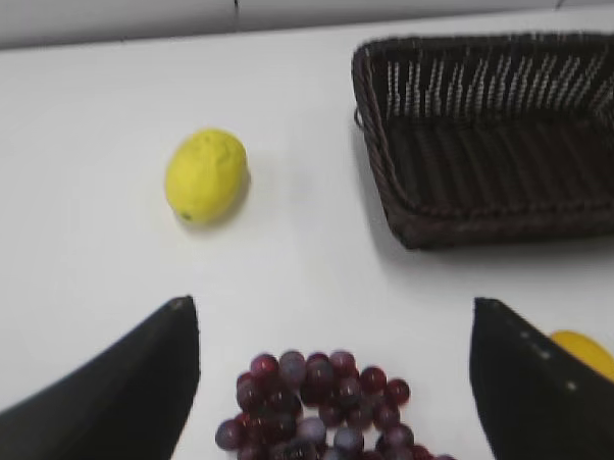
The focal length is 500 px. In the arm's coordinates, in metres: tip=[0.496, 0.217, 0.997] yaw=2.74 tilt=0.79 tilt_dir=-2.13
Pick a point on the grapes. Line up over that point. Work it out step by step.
Grapes: pixel (323, 410)
Spot straight below the gripper: (280, 387)
Offset right in the image: about 0.026 m
Offset up in the image: about -0.012 m
Image right, in the arm's axes = (cos(yaw), sin(yaw)) = (cos(2.74), sin(2.74)) = (-0.920, 0.391)
Image up, in the arm's axes = (-sin(yaw), cos(yaw)) = (-0.391, -0.920)
Move = offset right * image right + offset up * image up = 0.026 * (-0.920, 0.391) + (-0.012) * (-0.391, -0.920) = (-0.019, 0.021) m
Goal = tip + move = (0.496, 0.217) + (-0.019, 0.021) = (0.477, 0.238) m
Distance to move = sqrt((-0.019)^2 + 0.021^2) = 0.028 m
Lined up already (within 0.02 m)? 0.028 >= 0.02, so no
